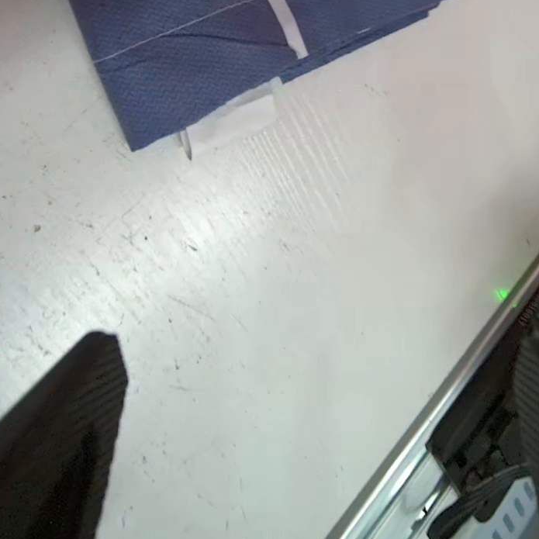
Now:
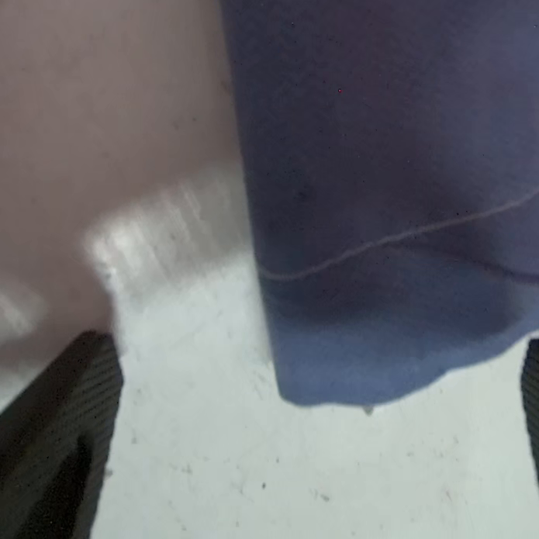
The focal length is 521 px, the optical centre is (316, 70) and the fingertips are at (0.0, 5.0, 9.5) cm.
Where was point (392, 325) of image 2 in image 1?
[175, 77]
